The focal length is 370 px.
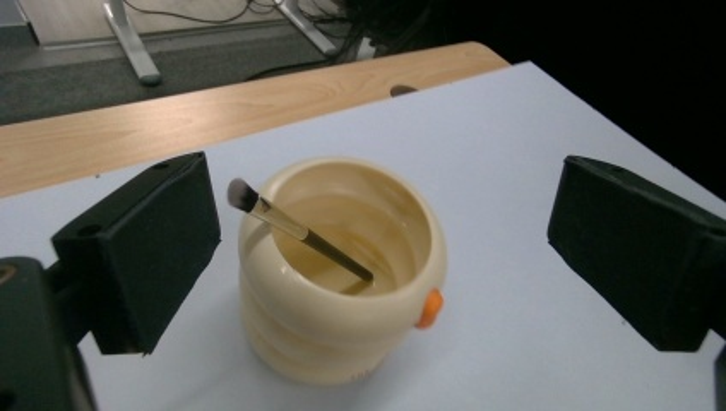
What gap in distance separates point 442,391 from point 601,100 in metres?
1.335

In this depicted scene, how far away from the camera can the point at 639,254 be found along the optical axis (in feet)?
0.229

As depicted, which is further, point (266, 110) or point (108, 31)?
point (108, 31)

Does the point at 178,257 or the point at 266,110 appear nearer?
the point at 178,257

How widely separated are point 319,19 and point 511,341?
209.3cm

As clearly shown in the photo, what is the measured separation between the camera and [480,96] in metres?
0.484

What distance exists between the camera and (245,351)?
0.219m

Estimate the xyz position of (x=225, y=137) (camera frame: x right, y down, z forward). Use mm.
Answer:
(-131, -64, 351)

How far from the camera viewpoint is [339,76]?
470mm

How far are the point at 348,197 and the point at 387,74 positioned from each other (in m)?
0.332

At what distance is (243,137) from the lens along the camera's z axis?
1.075 ft

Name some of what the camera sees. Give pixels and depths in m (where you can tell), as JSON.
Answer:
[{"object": "cream ribbed cup", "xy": [343, 290]}, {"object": "thin dark brush", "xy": [295, 230], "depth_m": 0.167}]

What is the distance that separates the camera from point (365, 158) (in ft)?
1.154

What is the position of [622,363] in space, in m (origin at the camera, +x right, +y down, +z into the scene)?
(0.197, 0.120, 0.280)

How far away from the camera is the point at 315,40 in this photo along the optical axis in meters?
1.798

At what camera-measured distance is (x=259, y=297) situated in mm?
160

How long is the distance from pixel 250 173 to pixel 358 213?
0.118 metres
